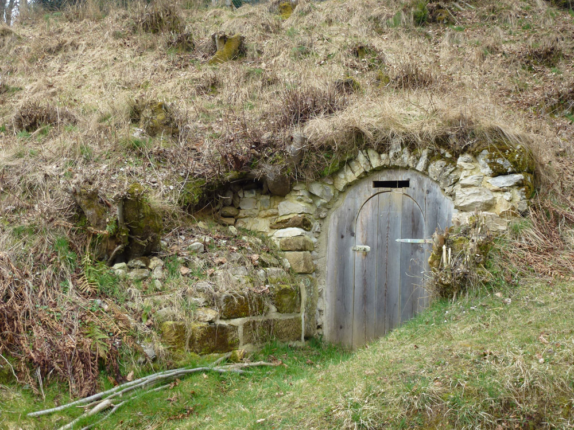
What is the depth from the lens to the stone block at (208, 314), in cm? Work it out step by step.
Opposite edges: (195, 313), (218, 315)
Real size parallel to the image plane ≈ 20.8 cm
Size in the image = sqrt((218 - 195)^2 + (315 - 313)^2) = 23 px
Focal length ≈ 450 px
Depth = focal length * real size / size in the image = 450 * 20.8 / 23 = 407.0 cm
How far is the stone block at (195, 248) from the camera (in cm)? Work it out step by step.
Opposite edges: (187, 247), (204, 247)
Real size parallel to the image plane ≈ 17.7 cm
Size in the image = 204 - 187 = 17 px
Depth = focal length * real size / size in the image = 450 * 17.7 / 17 = 468.5 cm
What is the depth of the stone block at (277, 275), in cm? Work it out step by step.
Opposite edges: (265, 274), (288, 274)
Real size parallel to the image plane ≈ 24.4 cm
Size in the image = 288 - 265 = 23 px
Depth = focal length * real size / size in the image = 450 * 24.4 / 23 = 477.4 cm
